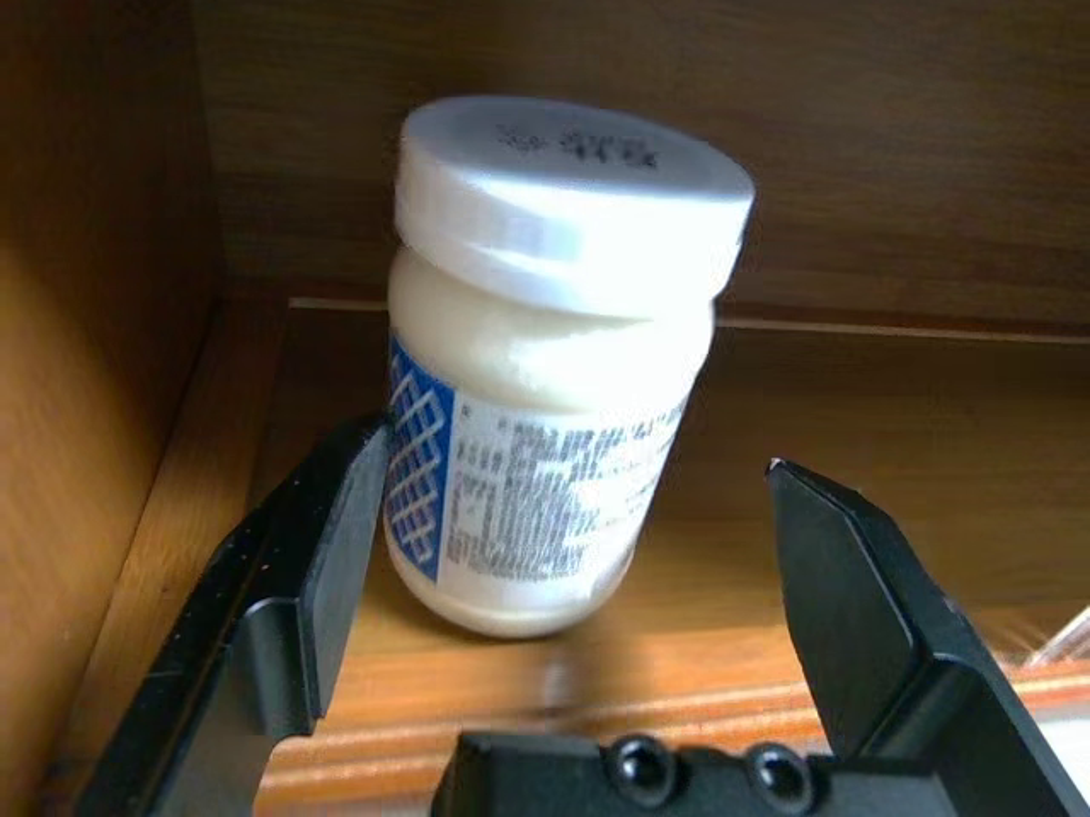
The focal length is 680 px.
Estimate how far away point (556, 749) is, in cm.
6.1
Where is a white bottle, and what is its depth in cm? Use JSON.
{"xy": [569, 230], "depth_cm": 8.6}
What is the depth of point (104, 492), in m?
0.13
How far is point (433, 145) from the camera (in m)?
0.09
